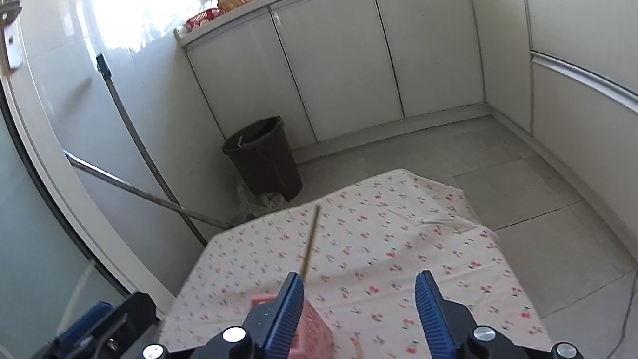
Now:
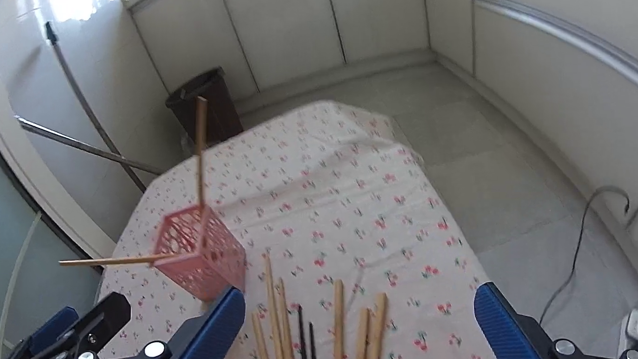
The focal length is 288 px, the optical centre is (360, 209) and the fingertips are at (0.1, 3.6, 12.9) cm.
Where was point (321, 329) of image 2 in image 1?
out of view
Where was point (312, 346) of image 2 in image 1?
out of view
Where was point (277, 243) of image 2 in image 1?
[366, 328]
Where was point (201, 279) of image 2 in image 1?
out of view
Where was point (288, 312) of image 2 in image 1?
out of view
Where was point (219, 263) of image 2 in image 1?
[315, 354]
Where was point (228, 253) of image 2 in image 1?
[320, 341]
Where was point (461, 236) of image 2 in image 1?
[540, 323]
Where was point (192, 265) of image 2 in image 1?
out of view
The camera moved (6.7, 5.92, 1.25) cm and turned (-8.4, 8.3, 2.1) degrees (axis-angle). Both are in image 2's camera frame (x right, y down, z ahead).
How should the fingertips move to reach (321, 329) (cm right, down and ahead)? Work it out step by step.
In image 1: out of view, so can't triangulate
Estimated depth: about 27.6 cm
Right of the camera: about -4.0 cm
Down from the camera: about 12.3 cm
Offset = (right, down, depth) - fingertips = (-4.0, 12.3, 27.6) - (0.1, 3.6, 12.9) = (-4.1, 8.7, 14.7) cm
Between the fingers? no
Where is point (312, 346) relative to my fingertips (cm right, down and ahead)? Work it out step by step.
In image 1: out of view, so can't triangulate
Estimated depth: about 26.3 cm
Right of the camera: about -4.8 cm
Down from the camera: about 13.7 cm
Offset = (right, down, depth) - fingertips = (-4.8, 13.7, 26.3) - (0.1, 3.6, 12.9) = (-4.9, 10.1, 13.4) cm
Between the fingers? no
